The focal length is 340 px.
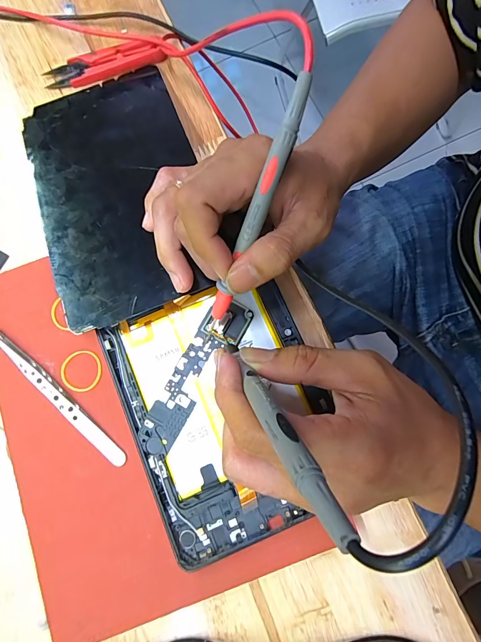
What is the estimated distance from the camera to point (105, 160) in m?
0.257

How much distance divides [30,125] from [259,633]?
1.295 ft

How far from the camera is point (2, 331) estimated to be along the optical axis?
0.788 ft

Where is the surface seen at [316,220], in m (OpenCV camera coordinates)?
(0.041, -0.055, 0.184)

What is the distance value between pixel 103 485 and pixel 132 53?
0.327m

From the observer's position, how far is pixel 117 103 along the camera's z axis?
0.890ft

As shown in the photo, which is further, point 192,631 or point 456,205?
point 456,205

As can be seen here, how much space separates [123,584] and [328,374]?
0.180 metres

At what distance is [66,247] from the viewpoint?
235mm

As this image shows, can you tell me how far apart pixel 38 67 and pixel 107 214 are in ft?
0.558

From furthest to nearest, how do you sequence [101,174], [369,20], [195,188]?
1. [369,20]
2. [101,174]
3. [195,188]

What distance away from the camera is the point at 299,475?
10.2 cm

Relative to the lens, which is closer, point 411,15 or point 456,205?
point 411,15

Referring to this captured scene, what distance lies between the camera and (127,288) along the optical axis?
0.221 m

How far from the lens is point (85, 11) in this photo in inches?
11.64

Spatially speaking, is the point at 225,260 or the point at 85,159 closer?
the point at 225,260

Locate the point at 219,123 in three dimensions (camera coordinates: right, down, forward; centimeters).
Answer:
(-1.7, -15.8, 27.1)

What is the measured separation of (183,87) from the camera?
0.277 meters

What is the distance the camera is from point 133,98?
27.2 centimetres

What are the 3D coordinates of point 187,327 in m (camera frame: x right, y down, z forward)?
(-0.036, 0.004, 0.228)

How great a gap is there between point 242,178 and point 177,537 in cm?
20.7

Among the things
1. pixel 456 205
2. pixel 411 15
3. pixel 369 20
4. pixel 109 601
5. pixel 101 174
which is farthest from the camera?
pixel 369 20

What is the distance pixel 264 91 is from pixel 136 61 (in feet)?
3.437
